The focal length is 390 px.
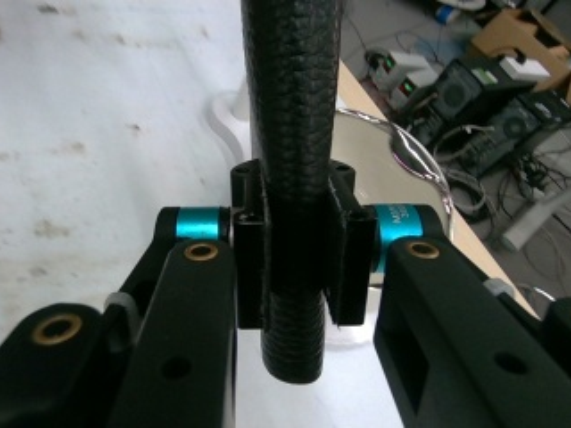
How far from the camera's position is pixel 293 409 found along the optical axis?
0.25m

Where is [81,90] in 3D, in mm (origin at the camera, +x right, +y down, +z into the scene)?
(-177, -108, 323)

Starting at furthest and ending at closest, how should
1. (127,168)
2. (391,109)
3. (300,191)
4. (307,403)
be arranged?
1. (391,109)
2. (127,168)
3. (307,403)
4. (300,191)

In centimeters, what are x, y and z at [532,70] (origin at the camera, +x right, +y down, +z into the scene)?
(92.4, -53.9, 151.3)

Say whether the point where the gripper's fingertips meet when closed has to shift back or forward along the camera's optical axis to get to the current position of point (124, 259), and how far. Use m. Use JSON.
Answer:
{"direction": "forward", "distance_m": 0.145}

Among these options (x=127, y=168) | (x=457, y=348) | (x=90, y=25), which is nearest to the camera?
(x=457, y=348)

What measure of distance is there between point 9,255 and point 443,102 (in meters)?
1.55

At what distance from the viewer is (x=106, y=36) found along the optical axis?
0.37m

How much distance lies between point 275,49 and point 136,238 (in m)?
0.22

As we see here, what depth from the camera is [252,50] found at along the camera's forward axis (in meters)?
0.09

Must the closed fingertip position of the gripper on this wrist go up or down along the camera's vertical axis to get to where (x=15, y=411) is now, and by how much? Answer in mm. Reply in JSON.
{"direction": "down", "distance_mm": 17}

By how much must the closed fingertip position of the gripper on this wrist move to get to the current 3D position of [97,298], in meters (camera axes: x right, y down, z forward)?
(-0.120, 0.047, 0.125)

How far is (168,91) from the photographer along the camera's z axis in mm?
361

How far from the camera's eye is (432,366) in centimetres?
6.1

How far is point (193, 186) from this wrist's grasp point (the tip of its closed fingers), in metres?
0.22

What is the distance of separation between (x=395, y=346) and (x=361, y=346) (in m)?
0.23

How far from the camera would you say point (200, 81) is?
0.39 metres

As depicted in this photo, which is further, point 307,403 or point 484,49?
point 484,49

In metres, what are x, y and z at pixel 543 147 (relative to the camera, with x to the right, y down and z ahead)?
(1.252, -0.326, 1.971)

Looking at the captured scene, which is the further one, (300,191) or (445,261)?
(300,191)

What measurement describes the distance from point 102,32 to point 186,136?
5.85 inches

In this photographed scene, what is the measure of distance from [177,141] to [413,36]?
2181mm

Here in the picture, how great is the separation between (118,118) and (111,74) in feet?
0.19

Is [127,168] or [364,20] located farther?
[364,20]

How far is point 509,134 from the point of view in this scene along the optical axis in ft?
4.97

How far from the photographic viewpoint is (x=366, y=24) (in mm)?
2036

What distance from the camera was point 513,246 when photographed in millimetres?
1478
